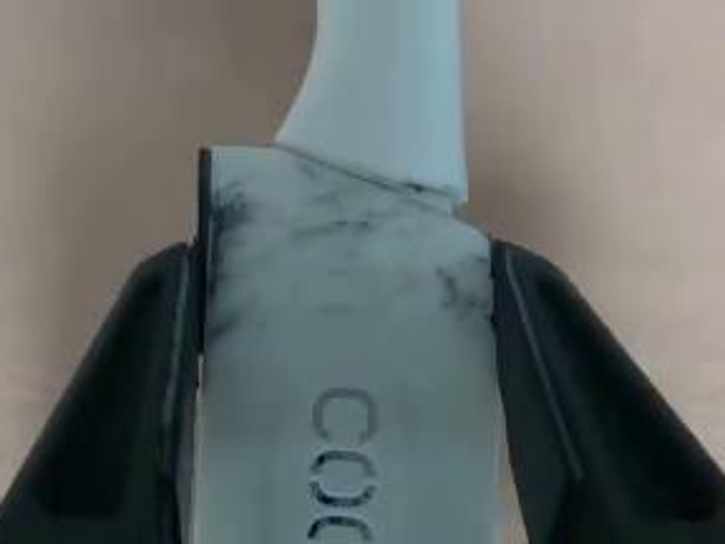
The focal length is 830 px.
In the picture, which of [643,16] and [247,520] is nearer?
[247,520]

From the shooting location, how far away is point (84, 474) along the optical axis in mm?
88

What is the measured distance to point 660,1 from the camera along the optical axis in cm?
18.4

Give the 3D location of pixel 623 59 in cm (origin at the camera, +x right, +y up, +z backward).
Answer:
(5.4, 4.4, -18.0)

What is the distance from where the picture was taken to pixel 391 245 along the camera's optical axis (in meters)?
0.12

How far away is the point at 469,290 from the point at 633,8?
91 millimetres

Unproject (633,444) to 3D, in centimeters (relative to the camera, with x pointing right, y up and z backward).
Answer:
(3.0, -1.9, -9.6)

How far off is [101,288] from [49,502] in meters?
0.08

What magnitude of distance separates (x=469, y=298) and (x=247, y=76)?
73 millimetres

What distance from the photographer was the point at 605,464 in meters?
0.09

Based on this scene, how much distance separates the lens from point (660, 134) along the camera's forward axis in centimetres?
17.6

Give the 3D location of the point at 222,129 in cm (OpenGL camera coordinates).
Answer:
(-2.8, 2.8, -16.5)

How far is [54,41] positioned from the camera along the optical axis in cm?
16.7

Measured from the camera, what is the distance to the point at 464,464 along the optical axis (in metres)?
0.12

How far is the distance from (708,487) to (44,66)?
0.14 meters

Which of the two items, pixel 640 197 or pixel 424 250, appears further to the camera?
pixel 640 197

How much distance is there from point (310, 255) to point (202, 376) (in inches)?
0.94

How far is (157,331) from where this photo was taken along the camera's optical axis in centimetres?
10.7

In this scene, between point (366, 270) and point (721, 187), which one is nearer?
point (366, 270)

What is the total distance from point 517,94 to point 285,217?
7.2 cm

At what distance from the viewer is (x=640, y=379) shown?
102 millimetres
